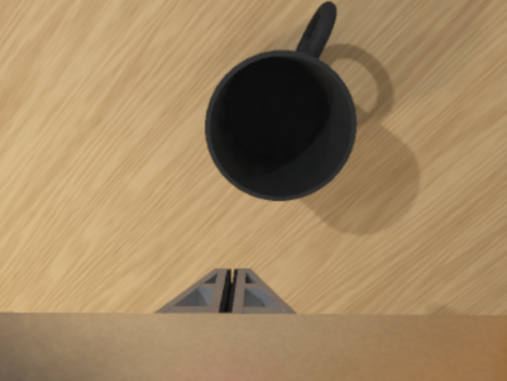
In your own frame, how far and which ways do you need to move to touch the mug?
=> 0.028 metres to the right; 0.034 metres up; 0.208 metres forward
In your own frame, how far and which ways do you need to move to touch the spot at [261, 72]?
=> 0.009 metres to the right; 0.073 metres up; 0.206 metres forward
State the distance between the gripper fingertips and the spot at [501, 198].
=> 0.321 metres
